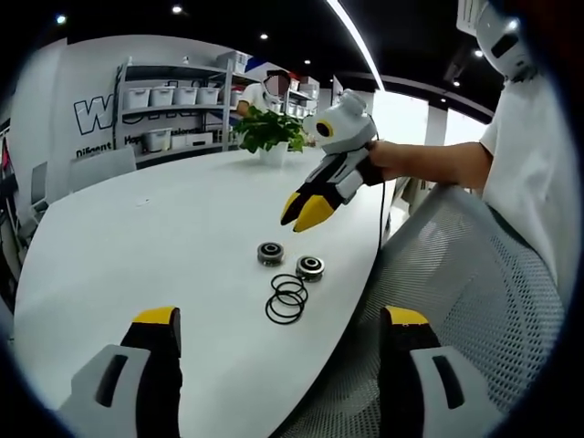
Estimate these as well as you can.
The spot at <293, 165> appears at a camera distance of 100.4 cm.
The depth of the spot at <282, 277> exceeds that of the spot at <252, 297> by 3.8 cm.
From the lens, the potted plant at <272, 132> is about 84.9 cm away.
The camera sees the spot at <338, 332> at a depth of 19.4 cm.
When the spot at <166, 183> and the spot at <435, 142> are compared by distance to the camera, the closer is the spot at <166, 183>.
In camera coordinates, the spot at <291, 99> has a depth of 393.7 cm.
